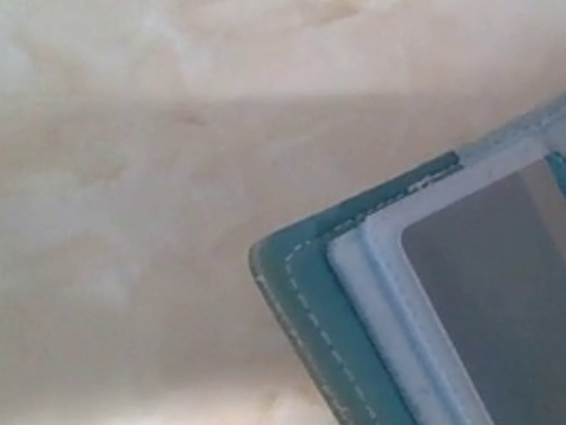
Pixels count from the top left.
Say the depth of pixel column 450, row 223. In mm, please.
135 mm
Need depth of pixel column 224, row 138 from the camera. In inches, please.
6.7 in
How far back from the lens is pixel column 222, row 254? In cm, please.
16.7 cm
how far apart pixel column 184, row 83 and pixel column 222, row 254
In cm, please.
3.4 cm
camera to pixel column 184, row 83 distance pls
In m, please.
0.170 m
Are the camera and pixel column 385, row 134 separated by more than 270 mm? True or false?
false
